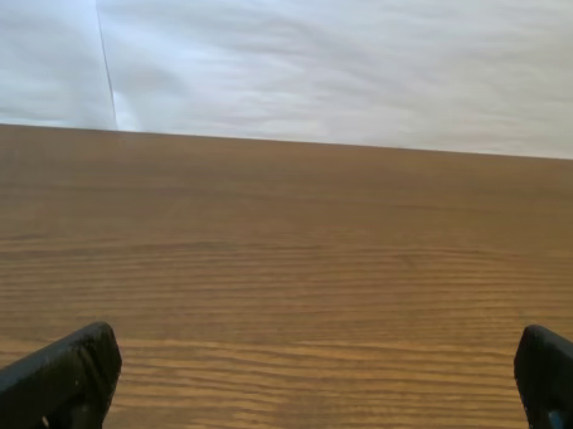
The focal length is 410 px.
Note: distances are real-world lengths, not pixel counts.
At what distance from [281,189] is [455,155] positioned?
12.04 inches

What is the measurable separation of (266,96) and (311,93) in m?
0.065

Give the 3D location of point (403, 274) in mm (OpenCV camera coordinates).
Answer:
(112, 57, 384)

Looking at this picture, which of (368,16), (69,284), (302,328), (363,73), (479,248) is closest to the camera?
(302,328)

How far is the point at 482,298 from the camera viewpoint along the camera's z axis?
36.2 centimetres

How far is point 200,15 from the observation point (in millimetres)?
538

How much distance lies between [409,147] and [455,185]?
119mm

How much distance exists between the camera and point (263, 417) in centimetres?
26.1

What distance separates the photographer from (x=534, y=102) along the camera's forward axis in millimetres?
594

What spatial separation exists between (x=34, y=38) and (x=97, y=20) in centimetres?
8.9

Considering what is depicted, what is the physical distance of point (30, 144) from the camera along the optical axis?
0.575 metres

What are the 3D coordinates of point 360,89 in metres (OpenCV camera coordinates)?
(0.108, -0.179, 0.588)

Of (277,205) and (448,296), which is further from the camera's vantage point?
(277,205)

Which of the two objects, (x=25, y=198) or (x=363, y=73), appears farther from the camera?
(x=363, y=73)

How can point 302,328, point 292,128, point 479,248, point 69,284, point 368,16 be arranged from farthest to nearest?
point 292,128, point 368,16, point 479,248, point 69,284, point 302,328

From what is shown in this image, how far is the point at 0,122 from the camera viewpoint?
626 millimetres

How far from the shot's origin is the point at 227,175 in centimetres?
53.3

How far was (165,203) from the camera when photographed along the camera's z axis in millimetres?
470

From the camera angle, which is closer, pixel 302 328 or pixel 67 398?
pixel 67 398

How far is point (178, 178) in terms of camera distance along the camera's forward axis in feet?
1.702

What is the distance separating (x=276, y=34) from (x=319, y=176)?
197 millimetres

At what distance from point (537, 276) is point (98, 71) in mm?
597

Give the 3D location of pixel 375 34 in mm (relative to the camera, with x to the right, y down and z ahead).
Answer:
(120, -241, 545)
